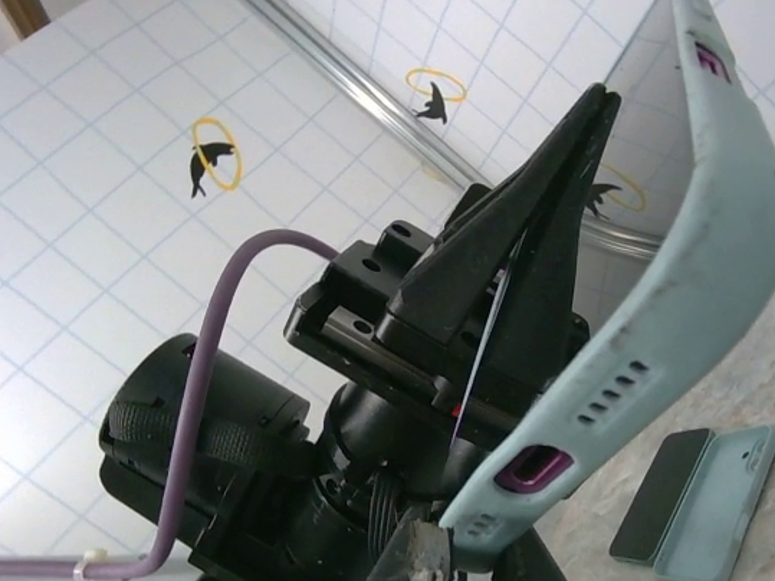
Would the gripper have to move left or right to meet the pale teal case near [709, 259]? Right.
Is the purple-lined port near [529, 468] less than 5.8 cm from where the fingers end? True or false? True.
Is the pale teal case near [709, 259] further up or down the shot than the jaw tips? Up.
